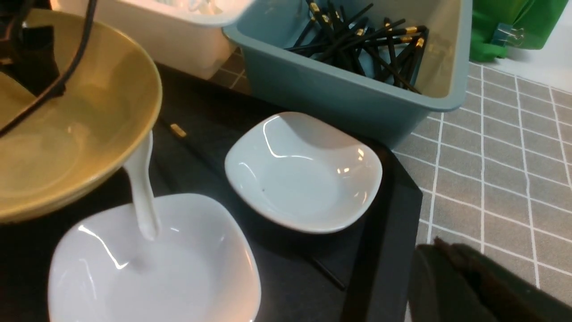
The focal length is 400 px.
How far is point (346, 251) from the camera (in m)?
0.342
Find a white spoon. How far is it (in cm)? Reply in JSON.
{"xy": [136, 166], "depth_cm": 33.5}
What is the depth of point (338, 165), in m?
0.384
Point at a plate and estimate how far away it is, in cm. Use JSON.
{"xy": [181, 277], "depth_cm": 30.2}
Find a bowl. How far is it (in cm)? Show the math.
Position in the image: (304, 171)
Edges: (239, 139), (367, 208)
Apparent size = √((367 − 239)² + (208 − 139)²) = 145 px
Actual size ≈ 12.8 cm
Distance from the camera = focal length × actual size / apparent size = 400 × 12.8 / 145 = 35.3 cm
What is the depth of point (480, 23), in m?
0.583
